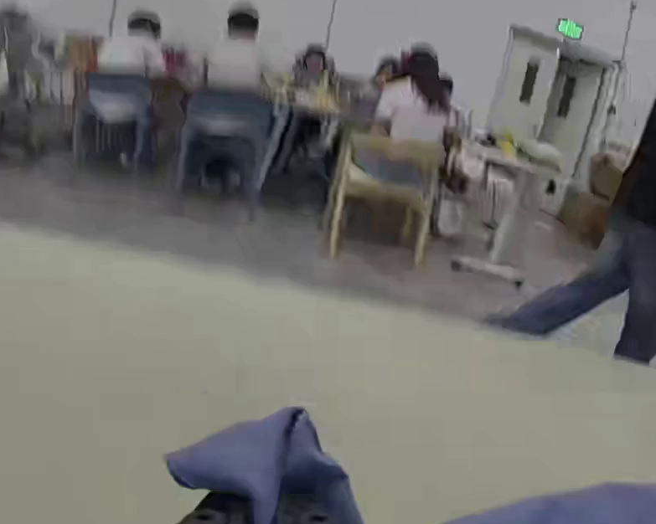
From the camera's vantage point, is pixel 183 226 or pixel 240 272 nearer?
pixel 240 272

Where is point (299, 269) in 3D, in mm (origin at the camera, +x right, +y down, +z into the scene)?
(-138, 39, 2331)

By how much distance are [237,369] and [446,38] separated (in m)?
5.348

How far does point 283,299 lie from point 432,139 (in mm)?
1840

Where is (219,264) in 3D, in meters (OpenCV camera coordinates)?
(-0.504, 0.008, 2.173)

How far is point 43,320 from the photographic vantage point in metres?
0.677

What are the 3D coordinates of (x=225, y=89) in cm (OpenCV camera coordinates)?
(-53.1, -93.7, 243.1)

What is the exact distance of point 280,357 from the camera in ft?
2.515

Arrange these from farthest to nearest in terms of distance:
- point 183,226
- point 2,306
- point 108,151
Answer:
1. point 108,151
2. point 183,226
3. point 2,306

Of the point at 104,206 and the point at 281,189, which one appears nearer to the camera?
the point at 104,206

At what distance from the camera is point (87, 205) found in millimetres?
2491

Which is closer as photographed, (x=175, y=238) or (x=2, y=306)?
(x=2, y=306)

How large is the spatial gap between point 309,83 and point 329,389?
3355 mm

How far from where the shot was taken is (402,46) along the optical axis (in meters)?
5.073

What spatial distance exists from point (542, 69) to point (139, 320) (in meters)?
5.922

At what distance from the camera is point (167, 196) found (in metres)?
2.923

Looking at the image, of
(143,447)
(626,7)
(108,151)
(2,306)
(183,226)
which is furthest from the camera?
(626,7)

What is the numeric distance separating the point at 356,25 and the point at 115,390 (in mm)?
5274

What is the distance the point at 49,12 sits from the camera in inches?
185.81

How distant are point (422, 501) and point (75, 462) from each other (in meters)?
0.422

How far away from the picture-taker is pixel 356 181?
2606mm

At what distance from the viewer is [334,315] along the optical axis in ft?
3.099

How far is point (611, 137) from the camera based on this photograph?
17.905 feet
